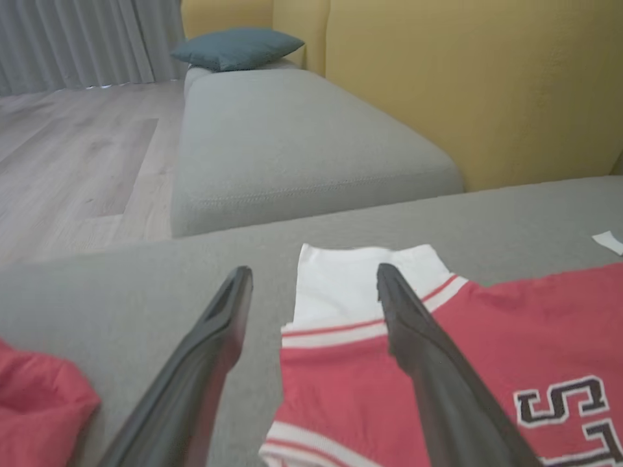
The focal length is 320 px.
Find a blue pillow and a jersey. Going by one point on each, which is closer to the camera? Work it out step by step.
Blue pillow: pixel (242, 47), depth: about 139.7 cm
Jersey: pixel (594, 344), depth: about 22.6 cm
Depths: 22.6 < 139.7
Closer: jersey
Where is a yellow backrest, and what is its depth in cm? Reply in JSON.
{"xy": [518, 78], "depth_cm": 52.2}
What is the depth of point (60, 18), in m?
2.591
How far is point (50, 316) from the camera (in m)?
0.270
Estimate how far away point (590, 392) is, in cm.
20.0
